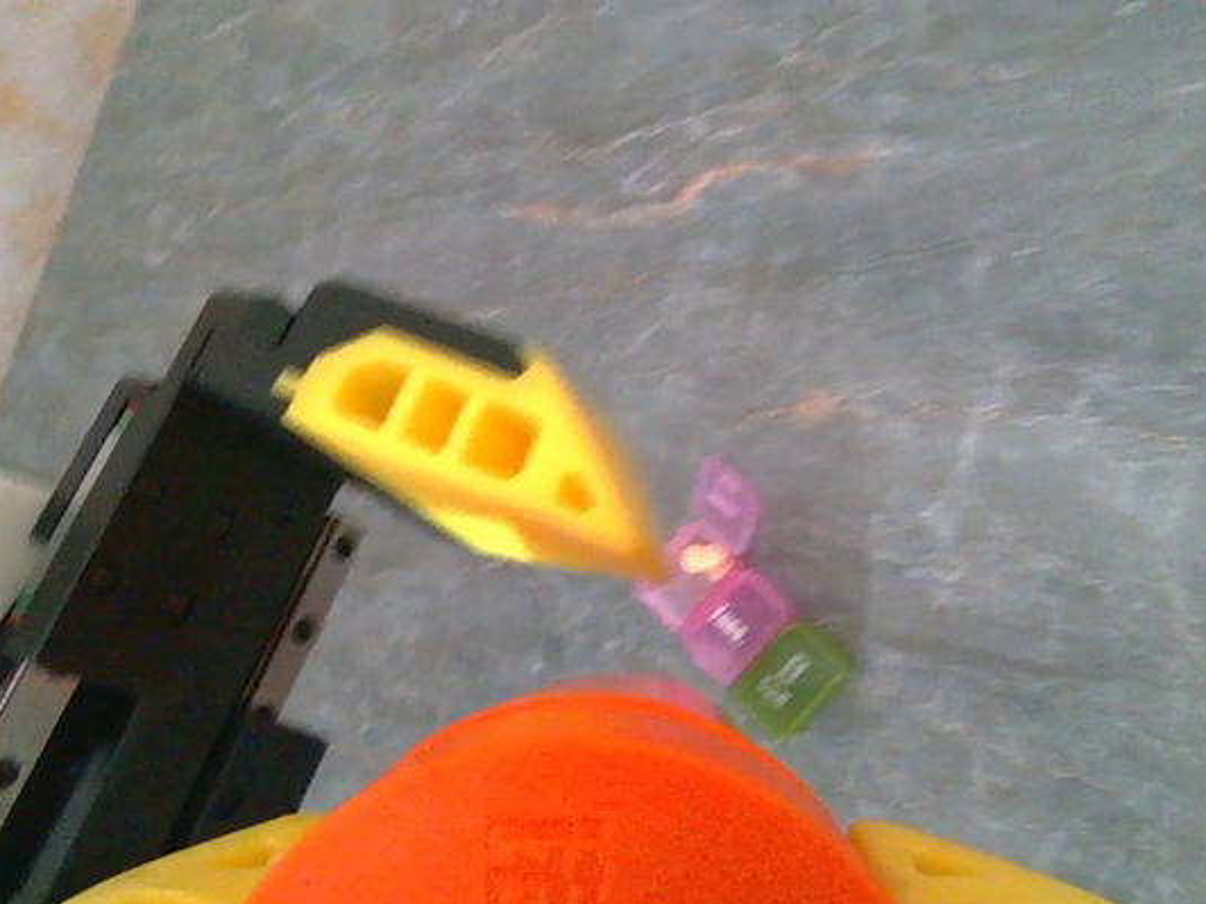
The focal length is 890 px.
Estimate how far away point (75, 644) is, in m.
0.142
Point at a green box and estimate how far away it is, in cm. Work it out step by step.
Position in the image: (805, 667)
Opposite edges: (755, 718), (830, 639)
Span in the image = sqrt((830 - 755)^2 + (718 - 639)^2) = 109 px
Real span ≈ 4.0 cm
Distance = focal length * real span / span in the image = 890 * 4.0 / 109 = 32.7 cm
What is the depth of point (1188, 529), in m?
0.292
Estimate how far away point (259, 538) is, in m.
0.166
